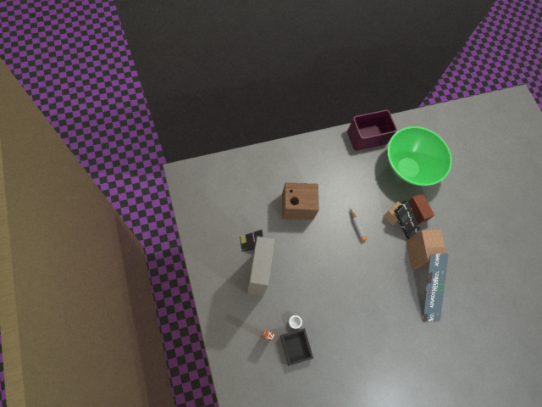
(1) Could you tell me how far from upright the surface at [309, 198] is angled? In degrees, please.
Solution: 90
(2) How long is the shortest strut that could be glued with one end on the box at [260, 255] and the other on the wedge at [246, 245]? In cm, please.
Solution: 1.0
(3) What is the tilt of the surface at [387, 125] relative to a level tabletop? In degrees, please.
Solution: 90
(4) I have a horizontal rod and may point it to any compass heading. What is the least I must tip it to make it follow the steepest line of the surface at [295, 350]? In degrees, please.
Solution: 0
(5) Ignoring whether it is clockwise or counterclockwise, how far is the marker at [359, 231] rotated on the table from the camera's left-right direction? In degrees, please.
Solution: 70
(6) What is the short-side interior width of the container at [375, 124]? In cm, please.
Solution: 6.6
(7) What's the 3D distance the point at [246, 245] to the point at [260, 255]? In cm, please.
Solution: 16.8
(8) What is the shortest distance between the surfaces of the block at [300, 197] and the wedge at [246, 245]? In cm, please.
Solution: 7.0
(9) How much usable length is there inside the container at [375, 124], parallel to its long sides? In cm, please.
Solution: 10.3
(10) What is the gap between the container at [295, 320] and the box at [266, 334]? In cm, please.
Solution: 4.8
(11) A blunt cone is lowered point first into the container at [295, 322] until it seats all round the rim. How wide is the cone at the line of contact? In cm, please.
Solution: 2.4
